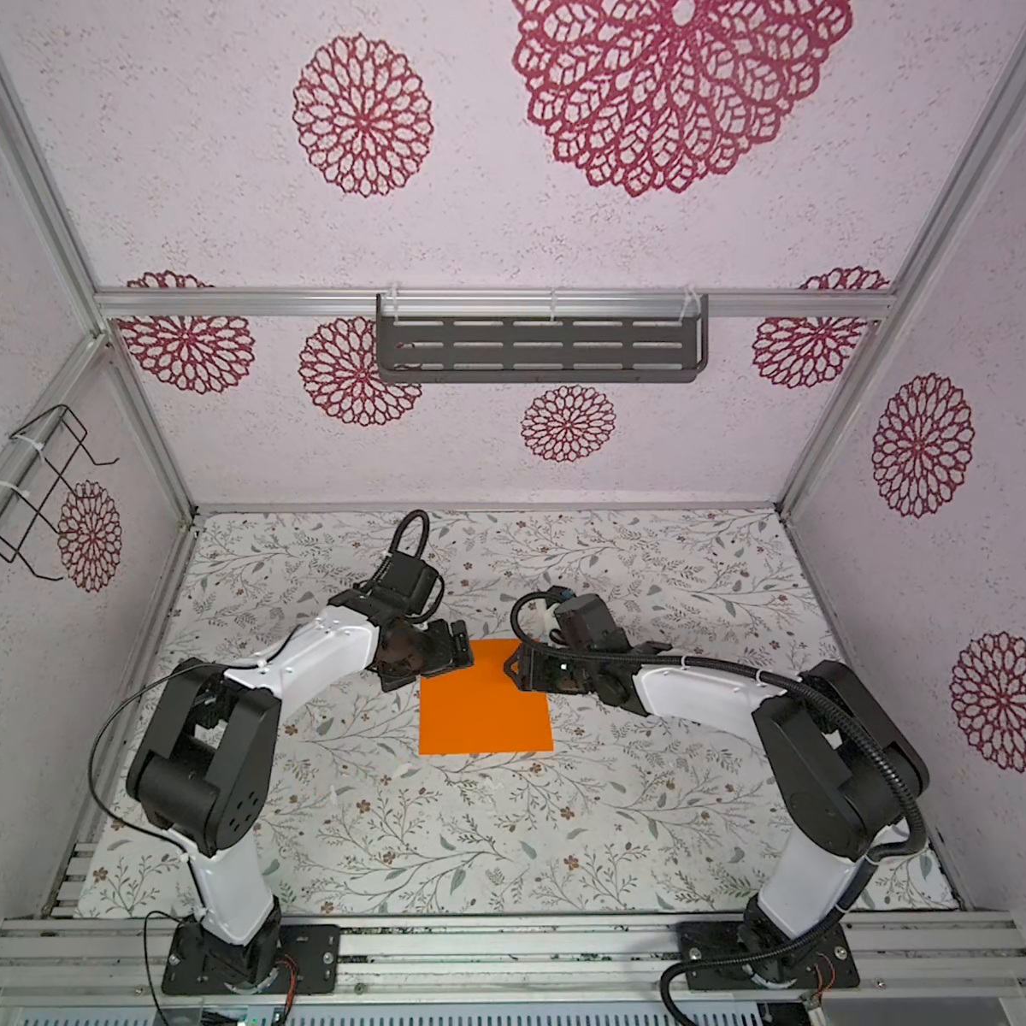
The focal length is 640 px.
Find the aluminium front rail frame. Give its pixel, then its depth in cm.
(38, 959), 76.8 cm
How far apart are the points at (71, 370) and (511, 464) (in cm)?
72.9
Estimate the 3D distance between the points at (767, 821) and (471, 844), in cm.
40.3
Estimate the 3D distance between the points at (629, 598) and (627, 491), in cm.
27.0
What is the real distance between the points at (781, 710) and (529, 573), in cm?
66.5
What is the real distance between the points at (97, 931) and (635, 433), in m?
1.108
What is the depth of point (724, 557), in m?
1.171
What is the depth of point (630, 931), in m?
0.787
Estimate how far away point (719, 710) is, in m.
0.586
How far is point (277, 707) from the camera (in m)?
0.495
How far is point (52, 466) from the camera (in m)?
0.817
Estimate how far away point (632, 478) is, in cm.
124.7
